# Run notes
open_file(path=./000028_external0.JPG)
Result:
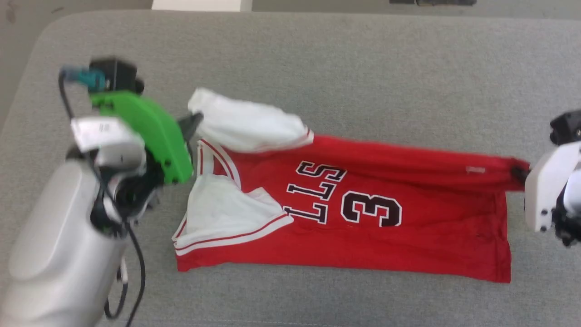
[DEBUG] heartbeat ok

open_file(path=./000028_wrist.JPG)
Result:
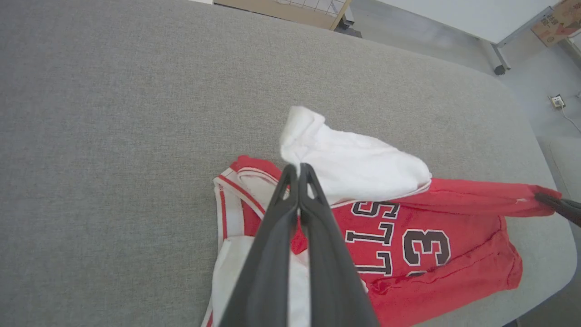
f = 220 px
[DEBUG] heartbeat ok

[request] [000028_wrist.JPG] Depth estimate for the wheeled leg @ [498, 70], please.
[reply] 1329 millimetres
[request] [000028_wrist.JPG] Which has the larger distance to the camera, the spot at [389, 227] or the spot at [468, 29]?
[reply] The spot at [468, 29]
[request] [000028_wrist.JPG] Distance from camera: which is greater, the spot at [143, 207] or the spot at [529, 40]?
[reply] The spot at [529, 40]
